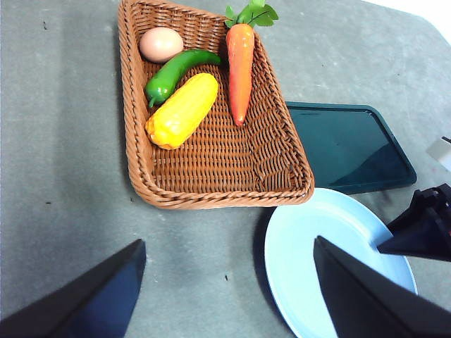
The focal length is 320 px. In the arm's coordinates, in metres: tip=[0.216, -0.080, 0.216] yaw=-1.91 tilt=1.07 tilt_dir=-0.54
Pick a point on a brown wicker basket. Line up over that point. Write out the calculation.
Brown wicker basket: pixel (211, 201)
Where the gripper would land: below the picture
Error right in the picture ≈ 0.027 m
Error up in the picture ≈ 0.105 m
Picture right, in the arm's axes = (cos(yaw), sin(yaw)) = (cos(-1.91), sin(-1.91)) = (-0.333, -0.943)
Picture up, in the arm's axes = (-sin(yaw), cos(yaw)) = (0.943, -0.333)
Move = error right × picture right + error up × picture up = 0.027 × (-0.333, -0.943) + 0.105 × (0.943, -0.333) = (0.090, -0.060) m
Target = tip + move = (0.216, -0.080) + (0.090, -0.060) = (0.306, -0.140) m
Length of the move = √(0.090² + (-0.060)²) = 0.108 m
Lined up already (within 0.02 m)? 0.108 ≥ 0.02, so no
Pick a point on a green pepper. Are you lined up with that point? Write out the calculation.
Green pepper: pixel (173, 70)
Where the gripper would land: below the picture
Error right in the picture ≈ -0.028 m
Error up in the picture ≈ 0.287 m
Picture right, in the arm's axes = (cos(yaw), sin(yaw)) = (cos(-1.91), sin(-1.91)) = (-0.333, -0.943)
Picture up, in the arm's axes = (-sin(yaw), cos(yaw)) = (0.943, -0.333)
Move = error right × picture right + error up × picture up = -0.028 × (-0.333, -0.943) + 0.287 × (0.943, -0.333) = (0.280, -0.069) m
Target = tip + move = (0.216, -0.080) + (0.280, -0.069) = (0.496, -0.149) m
Length of the move = √(0.280² + (-0.069)²) = 0.288 m
Lined up (within 0.02 m)? 0.288 ≥ 0.02, so no
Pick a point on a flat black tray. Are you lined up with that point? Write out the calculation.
Flat black tray: pixel (345, 144)
Where the gripper would land: below the picture
Error right in the picture ≈ 0.259 m
Error up in the picture ≈ 0.295 m
Picture right, in the arm's axes = (cos(yaw), sin(yaw)) = (cos(-1.91), sin(-1.91)) = (-0.333, -0.943)
Picture up, in the arm's axes = (-sin(yaw), cos(yaw)) = (0.943, -0.333)
Move = error right × picture right + error up × picture up = 0.259 × (-0.333, -0.943) + 0.295 × (0.943, -0.333) = (0.192, -0.342) m
Target = tip + move = (0.216, -0.080) + (0.192, -0.342) = (0.408, -0.422) m
Length of the move = √(0.192² + (-0.342)²) = 0.392 m
Lined up (within 0.02 m)? 0.392 ≥ 0.02, so no
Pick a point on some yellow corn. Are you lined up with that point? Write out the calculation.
Yellow corn: pixel (181, 110)
Where the gripper would land: below the picture
Error right in the picture ≈ -0.012 m
Error up in the picture ≈ 0.207 m
Picture right, in the arm's axes = (cos(yaw), sin(yaw)) = (cos(-1.91), sin(-1.91)) = (-0.333, -0.943)
Picture up, in the arm's axes = (-sin(yaw), cos(yaw)) = (0.943, -0.333)
Move = error right × picture right + error up × picture up = -0.012 × (-0.333, -0.943) + 0.207 × (0.943, -0.333) = (0.199, -0.058) m
Target = tip + move = (0.216, -0.080) + (0.199, -0.058) = (0.415, -0.138) m
Length of the move = √(0.199² + (-0.058)²) = 0.207 m
Lined up (within 0.02 m)? 0.207 ≥ 0.02, so no
